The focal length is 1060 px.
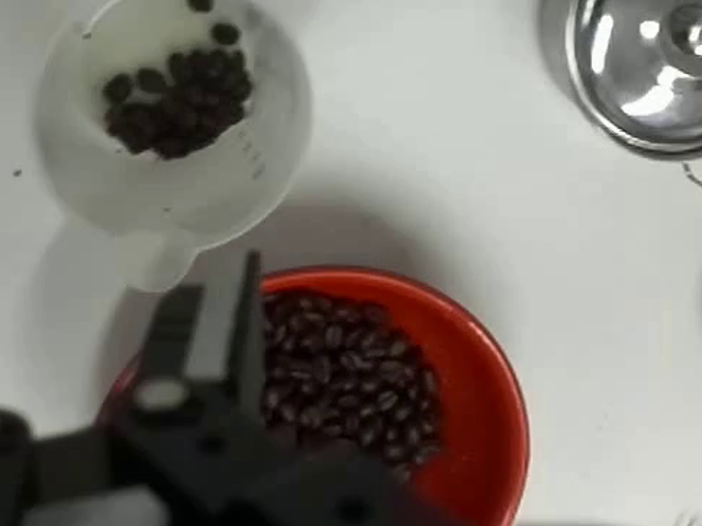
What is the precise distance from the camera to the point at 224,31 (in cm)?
38.1

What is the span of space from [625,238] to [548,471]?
0.113m

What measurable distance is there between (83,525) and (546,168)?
34.5 cm

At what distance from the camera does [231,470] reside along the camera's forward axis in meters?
0.106

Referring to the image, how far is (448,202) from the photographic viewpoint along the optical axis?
16.94 inches

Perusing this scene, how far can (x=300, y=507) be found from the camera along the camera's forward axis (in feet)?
0.308

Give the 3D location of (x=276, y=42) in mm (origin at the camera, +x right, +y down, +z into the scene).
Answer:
(-28, -82, 391)

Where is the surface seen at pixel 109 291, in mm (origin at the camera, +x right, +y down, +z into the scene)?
(-93, 11, 413)

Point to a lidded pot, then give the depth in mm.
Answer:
[695, 26], 371 mm

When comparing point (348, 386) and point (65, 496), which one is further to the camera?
point (348, 386)

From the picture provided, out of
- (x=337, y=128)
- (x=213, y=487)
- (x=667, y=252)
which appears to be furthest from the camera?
(x=667, y=252)

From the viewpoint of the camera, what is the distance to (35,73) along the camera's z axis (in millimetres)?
376

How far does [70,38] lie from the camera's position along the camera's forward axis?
37.4 centimetres

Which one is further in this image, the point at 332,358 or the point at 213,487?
the point at 332,358

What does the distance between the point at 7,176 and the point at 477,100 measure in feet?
0.595

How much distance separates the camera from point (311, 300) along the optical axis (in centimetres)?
41.8

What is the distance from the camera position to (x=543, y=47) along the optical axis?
0.408m

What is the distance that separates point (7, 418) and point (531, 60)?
33.8cm
